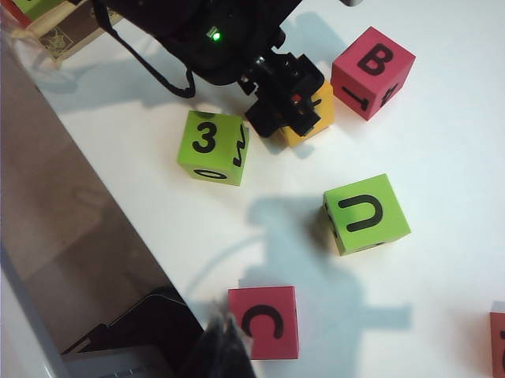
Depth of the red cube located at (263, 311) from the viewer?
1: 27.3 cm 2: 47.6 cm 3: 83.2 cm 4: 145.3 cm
1
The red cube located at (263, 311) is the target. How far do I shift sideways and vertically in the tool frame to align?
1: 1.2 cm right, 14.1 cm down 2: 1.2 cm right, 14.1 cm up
1
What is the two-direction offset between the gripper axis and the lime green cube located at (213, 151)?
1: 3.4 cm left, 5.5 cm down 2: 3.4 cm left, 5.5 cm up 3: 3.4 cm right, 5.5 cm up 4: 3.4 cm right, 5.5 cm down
1
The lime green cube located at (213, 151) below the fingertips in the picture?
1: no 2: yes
1
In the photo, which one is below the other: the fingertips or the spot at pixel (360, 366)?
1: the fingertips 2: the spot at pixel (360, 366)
2
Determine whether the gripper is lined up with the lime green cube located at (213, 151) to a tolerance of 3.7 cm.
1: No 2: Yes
1
